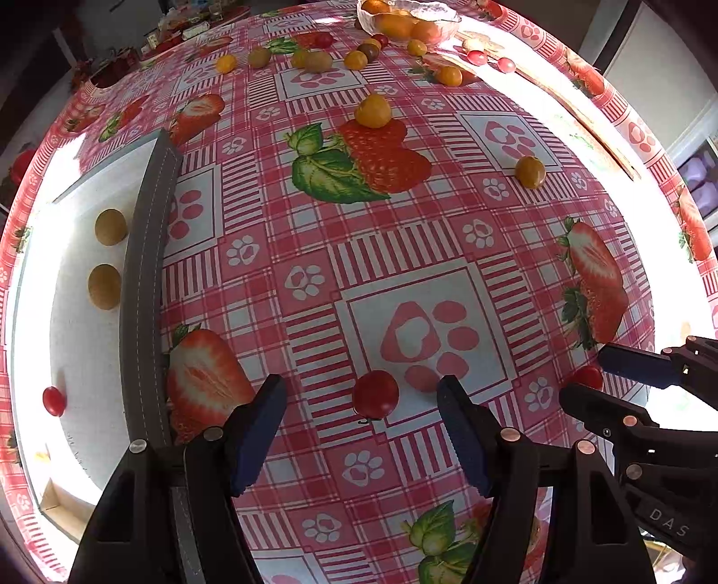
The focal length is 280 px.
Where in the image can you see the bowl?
(406,19)

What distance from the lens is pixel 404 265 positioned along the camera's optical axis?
13.5cm

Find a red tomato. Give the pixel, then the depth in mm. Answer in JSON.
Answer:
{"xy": [375, 394], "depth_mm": 106}

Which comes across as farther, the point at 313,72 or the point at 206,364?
the point at 313,72

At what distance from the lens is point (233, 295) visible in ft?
0.430

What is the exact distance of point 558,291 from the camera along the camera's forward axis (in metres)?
0.133

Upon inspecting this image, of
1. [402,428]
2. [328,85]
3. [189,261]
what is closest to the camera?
[402,428]

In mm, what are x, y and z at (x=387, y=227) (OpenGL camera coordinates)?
(13, 41, -141)

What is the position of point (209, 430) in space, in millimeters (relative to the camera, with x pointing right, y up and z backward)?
(-48, -39, -71)

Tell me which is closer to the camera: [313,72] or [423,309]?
[423,309]

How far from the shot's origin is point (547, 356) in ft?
0.405

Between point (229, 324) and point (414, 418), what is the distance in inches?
3.93

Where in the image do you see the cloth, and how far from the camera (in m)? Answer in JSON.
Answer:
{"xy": [313, 234], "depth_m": 0.139}

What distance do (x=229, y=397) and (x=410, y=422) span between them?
8.6 cm

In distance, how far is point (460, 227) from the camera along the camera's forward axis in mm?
141

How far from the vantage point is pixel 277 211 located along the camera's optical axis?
0.470 feet

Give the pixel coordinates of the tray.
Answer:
[80,314]

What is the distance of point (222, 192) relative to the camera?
0.486 ft

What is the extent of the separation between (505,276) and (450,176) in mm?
69

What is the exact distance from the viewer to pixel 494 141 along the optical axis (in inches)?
6.39

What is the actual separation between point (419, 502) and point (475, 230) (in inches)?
5.67
